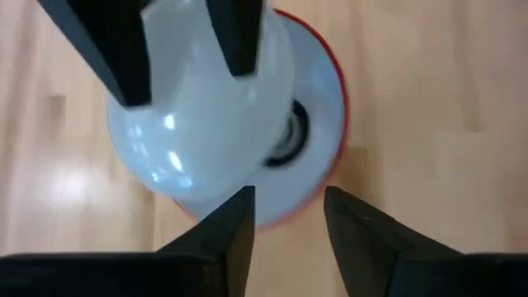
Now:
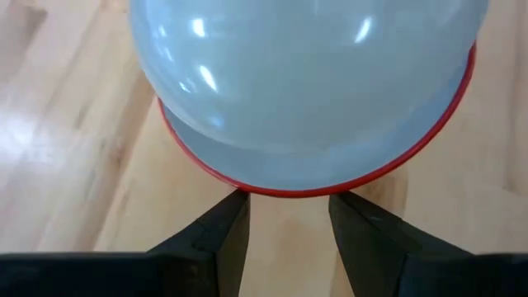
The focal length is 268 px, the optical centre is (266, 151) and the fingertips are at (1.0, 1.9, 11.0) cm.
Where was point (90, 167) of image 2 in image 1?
[130, 208]
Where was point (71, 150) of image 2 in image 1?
[113, 199]
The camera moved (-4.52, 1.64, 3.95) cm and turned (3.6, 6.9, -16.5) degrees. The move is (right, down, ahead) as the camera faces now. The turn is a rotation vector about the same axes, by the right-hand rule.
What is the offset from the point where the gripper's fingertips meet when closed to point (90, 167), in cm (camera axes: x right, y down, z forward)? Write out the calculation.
Same point in image 1: (130, 208)
Lens distortion: small
Without the rotation = (130, 208) rotated by (-3.6, -6.9, 16.5) degrees = (71, 181)
Disparity in x = 71 - 90 = -19 px
Pixels from centre = 71 - 266 = -195 px
Depth = (focal length × move right - pixels from centre × move ahead) / disparity = (268 × (-4.52) - (-195) × 3.95) / (-19) = (-1211.36 - (-770.25)) / (-19) = -441.11 / (-19) = 23.2 cm
Right of the camera ≈ -15.4 cm
Down from the camera ≈ 1.5 cm
From the fingertips = (right, down, depth) - fingertips = (-15.4, 1.5, 23.2) - (1.0, 1.9, 11.0) = (-16.4, -0.4, 12.2) cm
Would the fingertips close on that exact spot? no
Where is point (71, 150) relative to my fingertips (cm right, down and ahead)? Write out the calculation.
Same point in image 1: (113, 199)
Lens distortion: small
Without the rotation = (113, 199) rotated by (-3.6, -6.9, 16.5) degrees = (55, 166)
Disparity in x = 55 - 71 = -16 px
Pixels from centre = 55 - 266 = -211 px
Depth = (focal length × move right - pixels from centre × move ahead) / disparity = (268 × (-4.52) - (-211) × 3.95) / (-16) = (-1211.36 - (-833.45)) / (-16) = -377.91 / (-16) = 23.6 cm
Right of the camera ≈ -17.4 cm
Down from the camera ≈ -0.1 cm
From the fingertips = (right, down, depth) - fingertips = (-17.4, -0.1, 23.6) - (1.0, 1.9, 11.0) = (-18.4, -2.0, 12.6) cm
Would the fingertips close on that exact spot? no
